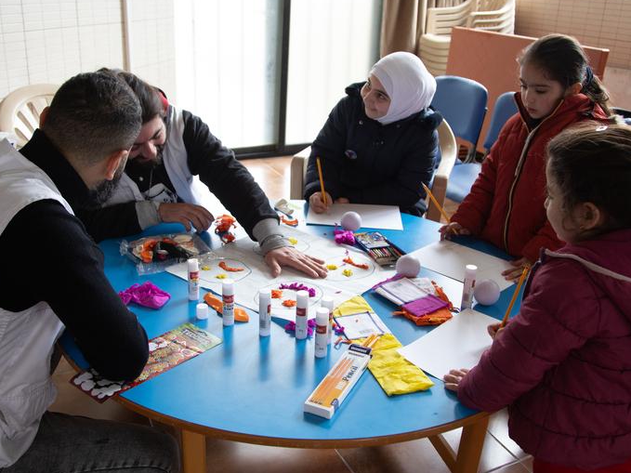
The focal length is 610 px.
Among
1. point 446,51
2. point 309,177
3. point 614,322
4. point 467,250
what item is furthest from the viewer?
point 446,51

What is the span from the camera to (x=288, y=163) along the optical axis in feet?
16.0

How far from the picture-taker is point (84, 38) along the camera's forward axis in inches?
119

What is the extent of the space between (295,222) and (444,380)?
897 mm

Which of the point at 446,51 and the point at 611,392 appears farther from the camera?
the point at 446,51

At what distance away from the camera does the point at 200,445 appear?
1293 millimetres

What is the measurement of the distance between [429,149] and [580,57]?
67 cm

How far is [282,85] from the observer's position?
4791 millimetres

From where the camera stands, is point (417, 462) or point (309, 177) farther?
point (309, 177)

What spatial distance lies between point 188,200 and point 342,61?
330cm

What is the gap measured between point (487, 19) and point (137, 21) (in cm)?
279

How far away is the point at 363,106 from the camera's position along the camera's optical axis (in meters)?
2.43

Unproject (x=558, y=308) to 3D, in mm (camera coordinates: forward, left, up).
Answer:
(1127, -442, -130)

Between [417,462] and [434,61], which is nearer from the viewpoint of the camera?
[417,462]

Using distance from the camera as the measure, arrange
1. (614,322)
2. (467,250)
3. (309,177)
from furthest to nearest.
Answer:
(309,177)
(467,250)
(614,322)

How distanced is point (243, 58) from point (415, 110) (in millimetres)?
2582

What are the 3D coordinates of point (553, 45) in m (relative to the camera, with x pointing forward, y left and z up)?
(1.81, -0.70, 0.56)

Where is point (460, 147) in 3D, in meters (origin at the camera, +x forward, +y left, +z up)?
(3.66, -0.86, 0.53)

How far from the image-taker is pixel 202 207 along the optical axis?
1.93 meters

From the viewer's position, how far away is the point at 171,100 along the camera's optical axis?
154 inches

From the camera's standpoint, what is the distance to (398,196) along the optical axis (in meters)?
2.34

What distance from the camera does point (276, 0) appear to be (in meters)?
4.55

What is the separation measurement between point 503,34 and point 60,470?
386 centimetres
